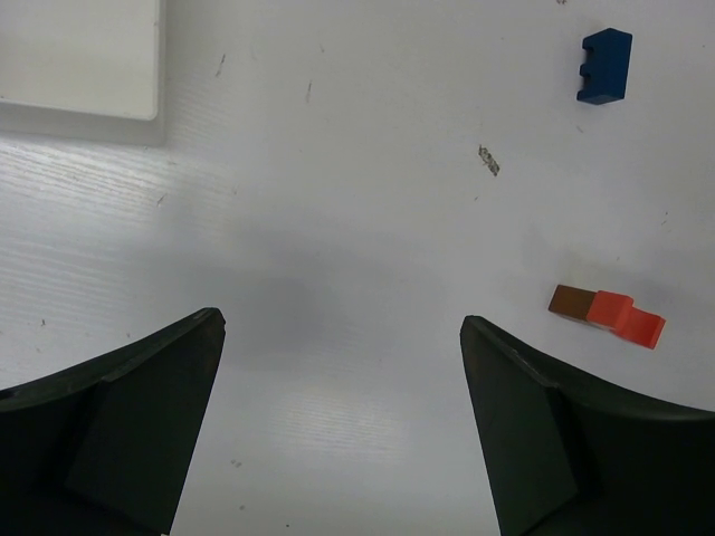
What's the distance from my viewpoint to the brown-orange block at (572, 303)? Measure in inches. about 16.7 inches
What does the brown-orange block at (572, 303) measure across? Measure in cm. about 3.0 centimeters
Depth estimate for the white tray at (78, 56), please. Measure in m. about 0.272 meters
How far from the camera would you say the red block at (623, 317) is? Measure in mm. about 366 millimeters
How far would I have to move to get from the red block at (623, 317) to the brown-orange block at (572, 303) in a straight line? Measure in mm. about 62 millimeters
